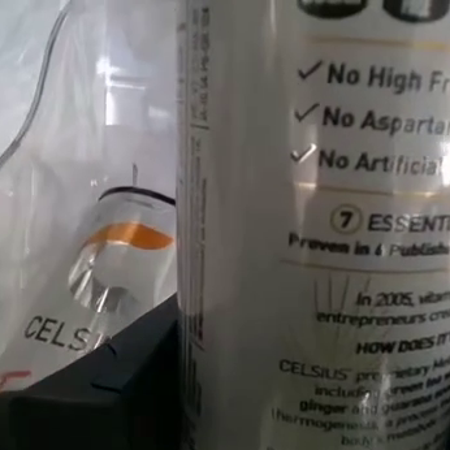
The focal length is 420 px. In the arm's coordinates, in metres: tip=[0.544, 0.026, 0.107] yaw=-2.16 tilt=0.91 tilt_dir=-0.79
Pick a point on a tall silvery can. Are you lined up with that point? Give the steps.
Tall silvery can: at (347, 223)
Where the gripper would land if lowered vertically: (305, 306)
Gap right in the image ≈ -0.012 m, ignoring height (the point only appears right of the landing spot because of the viewpoint)
Gap up in the image ≈ -0.007 m, ignoring height (the point only appears above the landing spot because of the viewpoint)
Image right, in the arm's axes = (cos(yaw), sin(yaw)) = (cos(-2.16), sin(-2.16)) = (-0.556, -0.831)
Image up, in the arm's axes = (-sin(yaw), cos(yaw)) = (0.831, -0.556)
Move = gap right × image right + gap up × image up = -0.012 × (-0.556, -0.831) + (-0.007) × (0.831, -0.556) = (0.001, 0.014) m
Goal = tip + move = (0.544, 0.026) + (0.001, 0.014) = (0.545, 0.040) m
Distance to move = √(0.001² + 0.014²) = 0.014 m
Lined up (within 0.02 m)? 0.014 < 0.02, so yes
